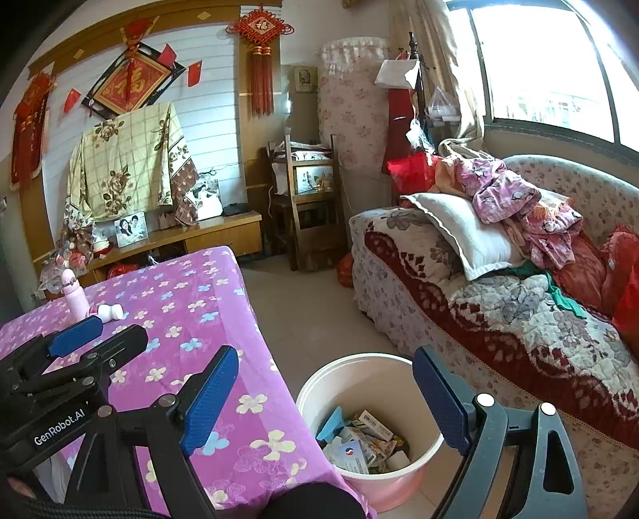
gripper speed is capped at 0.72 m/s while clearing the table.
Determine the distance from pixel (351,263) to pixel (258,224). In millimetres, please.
My estimate is 694 mm.
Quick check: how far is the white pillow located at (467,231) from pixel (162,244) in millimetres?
approx 1622 mm
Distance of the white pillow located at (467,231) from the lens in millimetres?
It's 625 mm away.
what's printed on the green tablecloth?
it's purple, with flowers on it
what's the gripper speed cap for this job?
0.72 m/s
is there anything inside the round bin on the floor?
yes, there are some small boxes and packets in it.
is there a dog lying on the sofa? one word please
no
